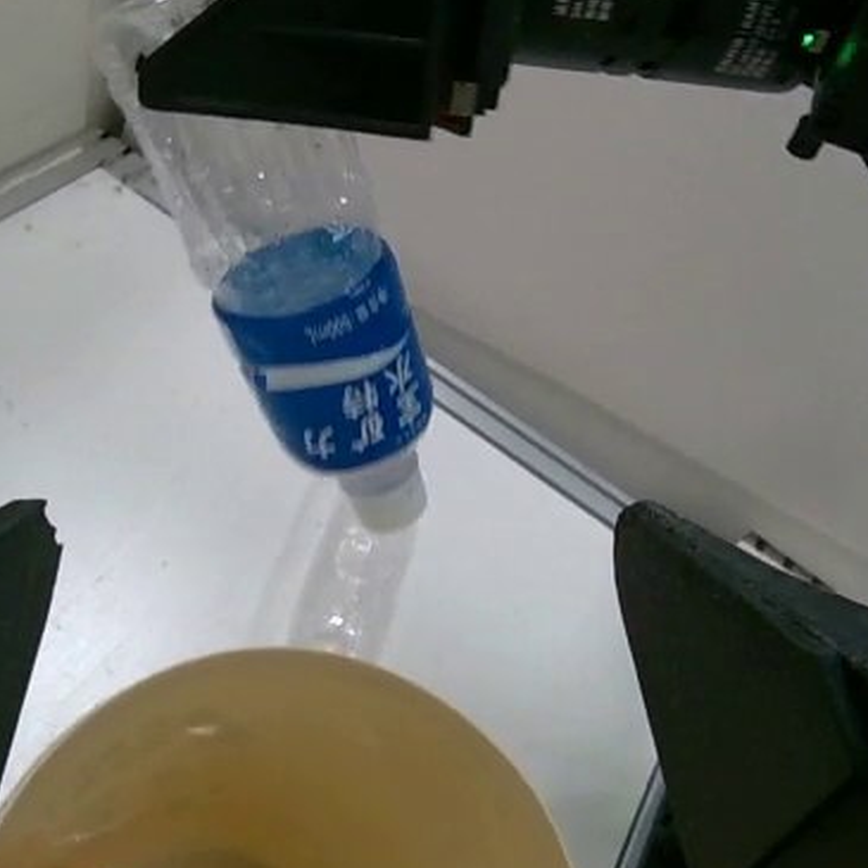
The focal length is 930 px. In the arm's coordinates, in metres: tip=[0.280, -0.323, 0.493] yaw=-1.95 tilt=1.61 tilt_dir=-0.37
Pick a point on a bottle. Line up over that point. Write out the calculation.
Bottle: pixel (269, 200)
Where the gripper would land: below the image
Gap right in the image ~ -0.009 m
Gap up in the image ~ 0.157 m
Image right, in the arm's axes = (cos(yaw), sin(yaw)) = (cos(-1.95), sin(-1.95)) = (-0.370, -0.929)
Image up, in the arm's axes = (-sin(yaw), cos(yaw)) = (0.929, -0.370)
Move = gap right * image right + gap up * image up = -0.009 * (-0.370, -0.929) + 0.157 * (0.929, -0.370) = (0.149, -0.050) m
Target = tip + move = (0.280, -0.323) + (0.149, -0.050) = (0.429, -0.373) m
Distance to move = sqrt(0.149**2 + (-0.050)**2) = 0.157 m
Lined up before the move (within 0.02 m)? 0.157 >= 0.02, so no
